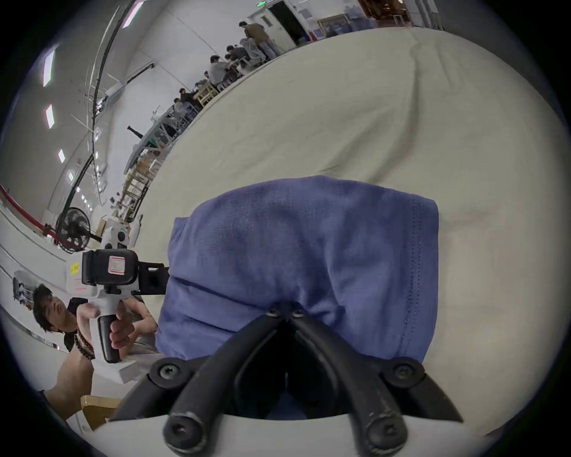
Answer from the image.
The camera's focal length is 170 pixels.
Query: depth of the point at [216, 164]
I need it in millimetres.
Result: It's 299 millimetres away.
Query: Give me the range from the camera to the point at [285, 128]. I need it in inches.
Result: Maybe 8.8 inches.
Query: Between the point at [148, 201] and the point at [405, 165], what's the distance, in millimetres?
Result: 944 millimetres
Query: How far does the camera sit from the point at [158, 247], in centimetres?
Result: I'd estimate 32.1 centimetres.
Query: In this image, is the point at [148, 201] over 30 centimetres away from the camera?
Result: yes
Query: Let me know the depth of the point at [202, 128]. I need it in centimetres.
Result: It's roughly 58.1 centimetres from the lens.
